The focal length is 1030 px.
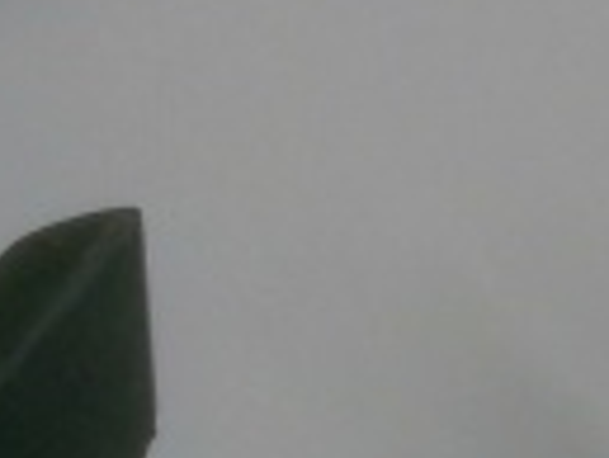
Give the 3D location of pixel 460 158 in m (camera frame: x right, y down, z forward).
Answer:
(0.041, -0.018, 0.263)

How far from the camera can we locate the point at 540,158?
259 millimetres

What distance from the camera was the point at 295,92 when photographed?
0.288 metres

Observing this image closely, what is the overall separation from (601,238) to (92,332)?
0.175 m

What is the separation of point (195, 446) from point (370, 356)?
0.042m

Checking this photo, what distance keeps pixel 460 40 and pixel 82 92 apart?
0.358ft

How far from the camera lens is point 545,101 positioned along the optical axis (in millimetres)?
270

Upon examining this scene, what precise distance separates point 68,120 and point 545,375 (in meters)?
0.152

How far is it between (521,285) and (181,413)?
82mm

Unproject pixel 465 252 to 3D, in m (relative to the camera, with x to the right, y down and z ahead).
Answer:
(0.039, 0.006, 0.245)

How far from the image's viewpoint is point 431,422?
0.220 m

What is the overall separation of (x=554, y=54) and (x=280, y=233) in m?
0.093

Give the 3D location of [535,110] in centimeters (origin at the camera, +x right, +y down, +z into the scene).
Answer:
(6.2, -3.1, 26.9)

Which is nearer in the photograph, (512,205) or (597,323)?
(597,323)

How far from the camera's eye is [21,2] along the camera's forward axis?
0.331m

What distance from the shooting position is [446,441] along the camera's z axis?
8.52 inches

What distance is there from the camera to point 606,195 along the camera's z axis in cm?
24.8

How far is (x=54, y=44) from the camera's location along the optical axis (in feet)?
1.037

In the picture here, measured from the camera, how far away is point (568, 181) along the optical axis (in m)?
0.253
